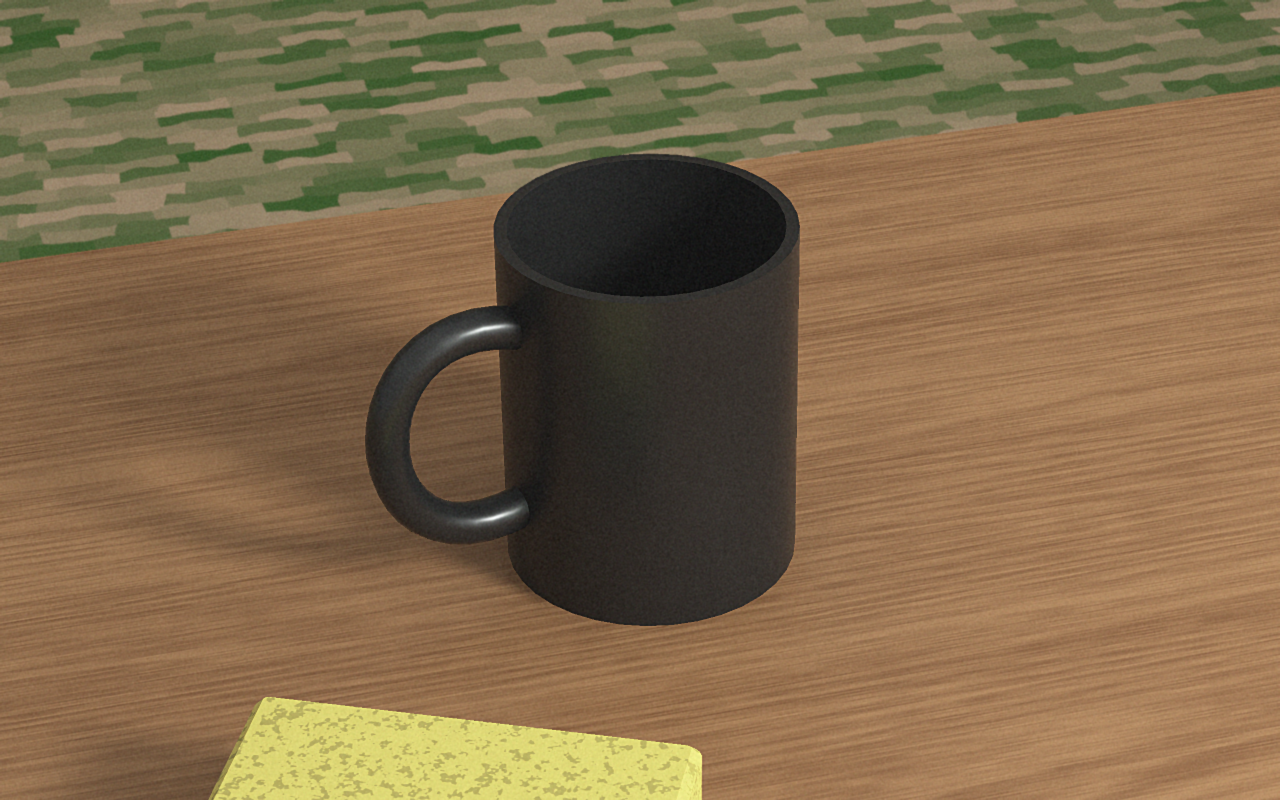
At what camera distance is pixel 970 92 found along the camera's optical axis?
268.8 cm

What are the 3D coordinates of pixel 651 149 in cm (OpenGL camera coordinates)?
(1.0, 21.3, -260.7)

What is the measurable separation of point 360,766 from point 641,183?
0.17 meters

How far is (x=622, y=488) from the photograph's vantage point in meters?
0.69

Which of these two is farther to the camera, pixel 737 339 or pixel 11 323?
pixel 11 323

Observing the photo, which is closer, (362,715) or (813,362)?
(362,715)

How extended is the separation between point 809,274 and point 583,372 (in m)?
0.18

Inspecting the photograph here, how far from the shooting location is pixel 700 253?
0.73 m

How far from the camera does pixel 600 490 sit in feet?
2.27

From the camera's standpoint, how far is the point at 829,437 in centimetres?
77.7

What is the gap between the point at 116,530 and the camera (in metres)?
0.75

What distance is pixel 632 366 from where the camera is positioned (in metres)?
0.67

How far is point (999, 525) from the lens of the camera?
0.74 metres

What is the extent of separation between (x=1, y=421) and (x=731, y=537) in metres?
0.20

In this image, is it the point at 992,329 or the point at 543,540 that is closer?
the point at 543,540

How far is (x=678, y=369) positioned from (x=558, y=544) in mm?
59

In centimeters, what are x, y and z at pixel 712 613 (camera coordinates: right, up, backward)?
(1.7, -5.0, -71.3)
